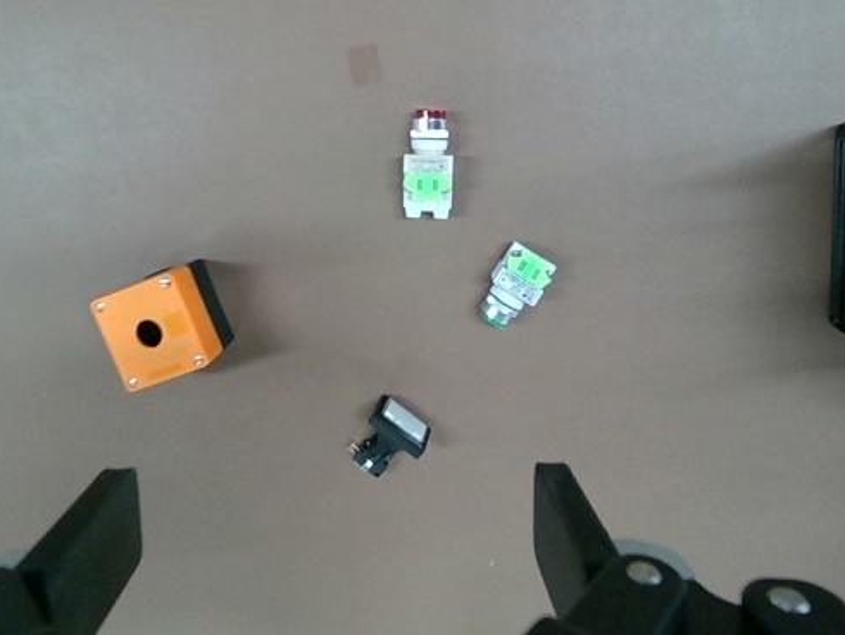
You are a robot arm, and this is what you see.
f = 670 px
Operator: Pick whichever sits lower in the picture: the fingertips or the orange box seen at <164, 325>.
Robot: the fingertips
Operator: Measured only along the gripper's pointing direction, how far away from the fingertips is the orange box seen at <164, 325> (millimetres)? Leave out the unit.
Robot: 336
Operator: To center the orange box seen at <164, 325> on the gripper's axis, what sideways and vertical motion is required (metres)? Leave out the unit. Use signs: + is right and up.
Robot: [-0.155, -0.040]
